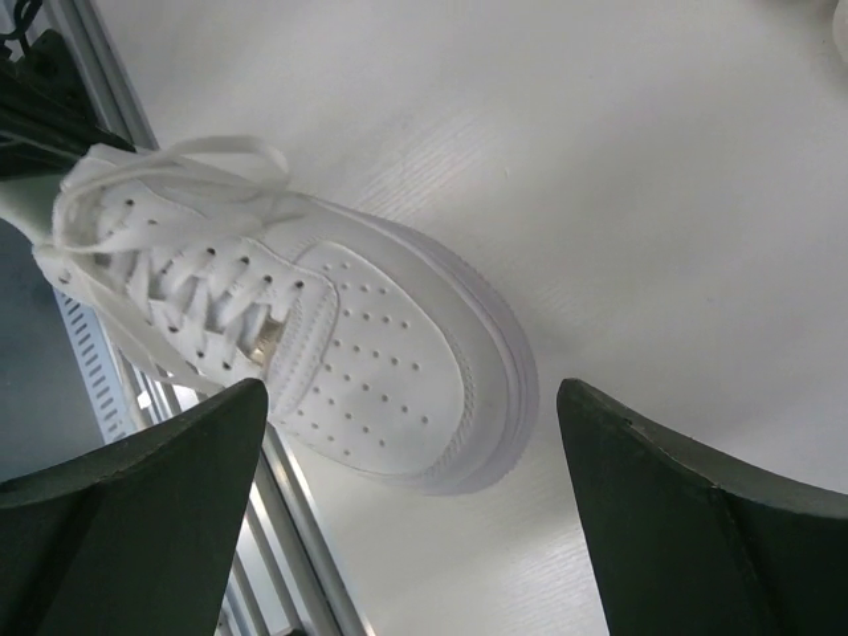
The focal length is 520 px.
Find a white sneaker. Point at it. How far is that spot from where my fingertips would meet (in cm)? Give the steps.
Where the fingertips would meet: pixel (410, 393), depth ≈ 14.9 cm
White sneaker: pixel (221, 277), depth ≈ 19.4 cm
Ahead = object depth - fingertip depth = 19.4 - 14.9 = 4.5 cm
Right of the fingertips ≈ -7.2 cm
Down from the fingertips ≈ -3.7 cm
Distance = √(ahead² + right² + down²) = √(4.5² + (-7.2)² + (-3.7)²) = 9.3 cm
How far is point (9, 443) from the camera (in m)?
0.497
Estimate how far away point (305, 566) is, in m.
0.373
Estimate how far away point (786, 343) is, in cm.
27.4
